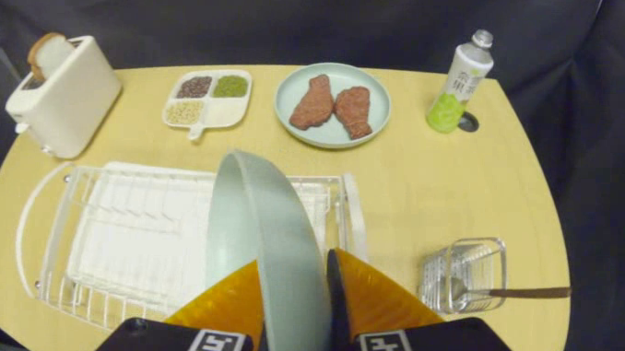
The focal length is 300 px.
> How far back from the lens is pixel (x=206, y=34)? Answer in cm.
59.7 cm
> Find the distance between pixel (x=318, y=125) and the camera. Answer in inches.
19.8 in
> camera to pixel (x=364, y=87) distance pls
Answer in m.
0.544 m
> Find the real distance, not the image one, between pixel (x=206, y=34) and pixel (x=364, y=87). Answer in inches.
15.9 in
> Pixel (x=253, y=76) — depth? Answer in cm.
57.3 cm
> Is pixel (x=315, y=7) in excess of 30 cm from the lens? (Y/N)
Y
